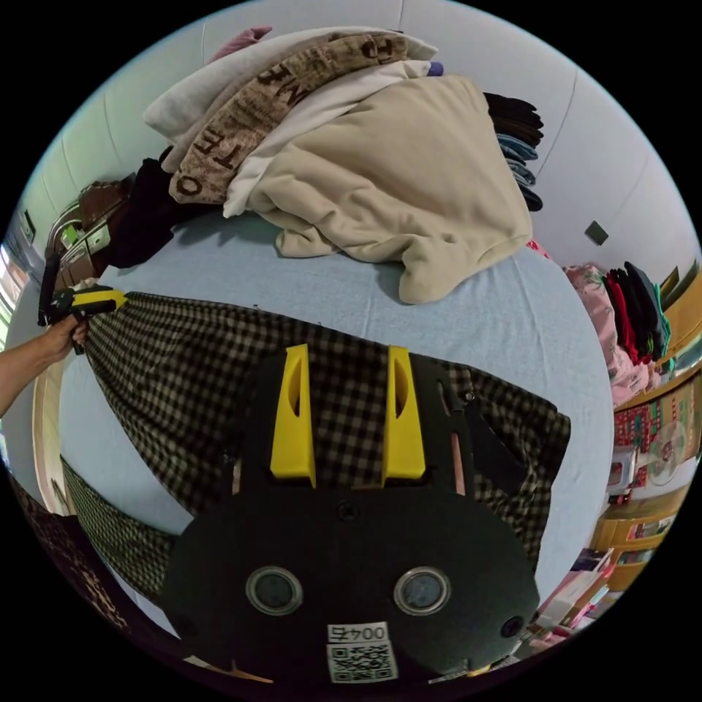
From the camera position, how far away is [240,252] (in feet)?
0.953

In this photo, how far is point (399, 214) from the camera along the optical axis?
246mm

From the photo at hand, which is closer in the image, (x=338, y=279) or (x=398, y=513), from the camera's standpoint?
(x=398, y=513)

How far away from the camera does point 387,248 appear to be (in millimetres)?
253

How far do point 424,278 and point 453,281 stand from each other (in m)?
0.051

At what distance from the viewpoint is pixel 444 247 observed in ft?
0.789

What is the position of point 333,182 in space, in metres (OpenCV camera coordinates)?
(-0.023, -0.225, 0.208)

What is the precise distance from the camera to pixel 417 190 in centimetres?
22.4

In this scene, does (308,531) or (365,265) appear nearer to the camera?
(308,531)

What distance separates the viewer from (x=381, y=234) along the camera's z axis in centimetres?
26.0

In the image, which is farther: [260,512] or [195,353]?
[195,353]

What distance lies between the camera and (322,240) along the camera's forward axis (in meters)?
0.269

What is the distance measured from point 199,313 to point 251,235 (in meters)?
0.182

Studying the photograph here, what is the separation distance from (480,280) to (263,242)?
373 mm

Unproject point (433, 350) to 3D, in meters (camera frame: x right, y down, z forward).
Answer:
(0.099, -0.007, 0.233)

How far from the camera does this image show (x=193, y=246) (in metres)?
0.307

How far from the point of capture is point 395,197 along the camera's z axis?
0.240m

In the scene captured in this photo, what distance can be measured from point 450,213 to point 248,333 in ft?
1.107

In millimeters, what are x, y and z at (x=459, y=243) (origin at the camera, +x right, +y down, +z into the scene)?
(164, -172, 257)

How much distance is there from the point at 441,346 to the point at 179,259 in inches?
19.15

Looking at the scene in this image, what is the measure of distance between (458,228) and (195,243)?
0.497 m
